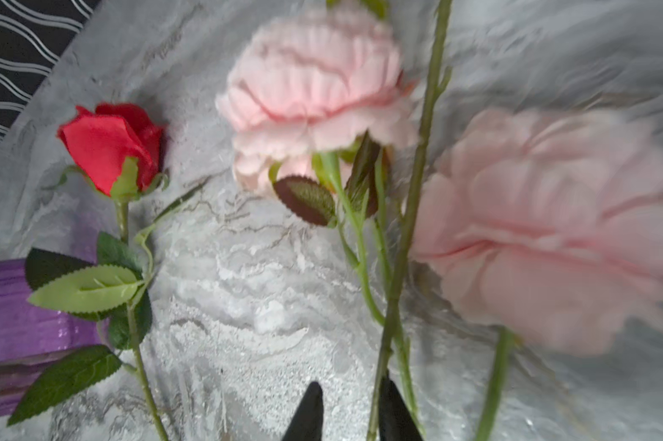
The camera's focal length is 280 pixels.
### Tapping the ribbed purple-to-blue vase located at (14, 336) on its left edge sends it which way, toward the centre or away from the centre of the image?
toward the centre

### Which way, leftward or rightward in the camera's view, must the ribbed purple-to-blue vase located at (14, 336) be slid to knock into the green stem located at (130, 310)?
rightward

